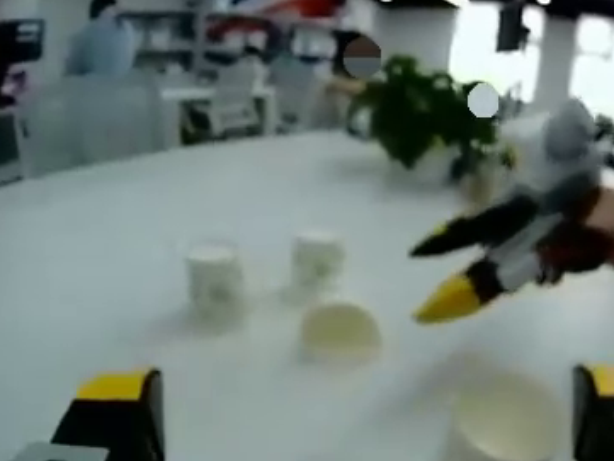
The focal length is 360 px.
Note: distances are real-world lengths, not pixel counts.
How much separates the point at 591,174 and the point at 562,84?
17.701 ft

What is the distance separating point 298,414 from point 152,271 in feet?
0.94

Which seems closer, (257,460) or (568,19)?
(257,460)

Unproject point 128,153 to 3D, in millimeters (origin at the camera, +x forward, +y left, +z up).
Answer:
(1002, 556, 226)

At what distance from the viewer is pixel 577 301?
404 millimetres

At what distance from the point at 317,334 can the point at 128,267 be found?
11.65 inches

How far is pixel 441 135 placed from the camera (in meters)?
0.73

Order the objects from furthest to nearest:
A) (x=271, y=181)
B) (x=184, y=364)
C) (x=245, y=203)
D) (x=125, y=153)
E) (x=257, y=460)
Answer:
(x=125, y=153) → (x=271, y=181) → (x=245, y=203) → (x=184, y=364) → (x=257, y=460)

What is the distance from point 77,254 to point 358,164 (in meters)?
0.75

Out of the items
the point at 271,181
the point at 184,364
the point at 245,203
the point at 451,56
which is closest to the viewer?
the point at 184,364

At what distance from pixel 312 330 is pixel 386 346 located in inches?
3.36

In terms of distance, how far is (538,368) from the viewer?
1.001 ft

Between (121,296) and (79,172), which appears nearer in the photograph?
(121,296)

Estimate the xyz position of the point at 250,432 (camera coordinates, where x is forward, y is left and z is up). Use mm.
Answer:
(257, 50, -161)

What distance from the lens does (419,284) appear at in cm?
45.8

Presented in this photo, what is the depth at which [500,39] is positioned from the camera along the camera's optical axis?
1831 millimetres

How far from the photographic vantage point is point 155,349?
0.33 metres

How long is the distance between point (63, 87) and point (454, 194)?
1109 millimetres

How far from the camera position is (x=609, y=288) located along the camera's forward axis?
16.86 inches

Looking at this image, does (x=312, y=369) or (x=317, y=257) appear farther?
(x=317, y=257)

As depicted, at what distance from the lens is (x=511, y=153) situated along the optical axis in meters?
0.24

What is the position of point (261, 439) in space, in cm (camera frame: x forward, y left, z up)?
(25.1, 4.1, -16.4)

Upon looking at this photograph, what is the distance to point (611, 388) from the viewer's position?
6.7 centimetres
